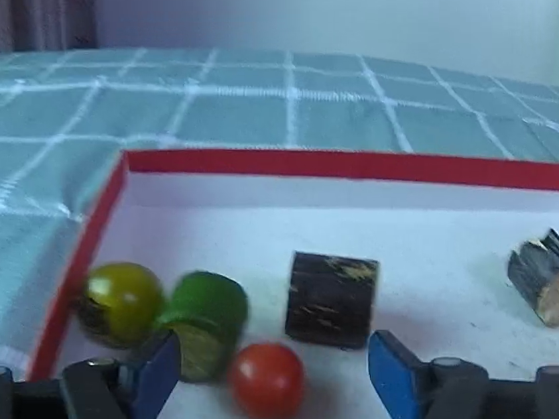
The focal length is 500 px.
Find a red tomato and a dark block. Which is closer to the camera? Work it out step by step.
Red tomato: at (266, 380), depth ≈ 15.5 cm
Dark block: at (332, 300), depth ≈ 18.0 cm
Compare the depths: 15.5 < 18.0
Answer: red tomato
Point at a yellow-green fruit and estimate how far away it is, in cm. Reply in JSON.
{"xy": [122, 303], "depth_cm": 17.2}
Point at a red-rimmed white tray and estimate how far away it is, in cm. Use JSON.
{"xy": [357, 164], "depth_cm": 27.7}
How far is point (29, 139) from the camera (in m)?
0.345
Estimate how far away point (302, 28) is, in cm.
108.7
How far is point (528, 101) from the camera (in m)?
0.521
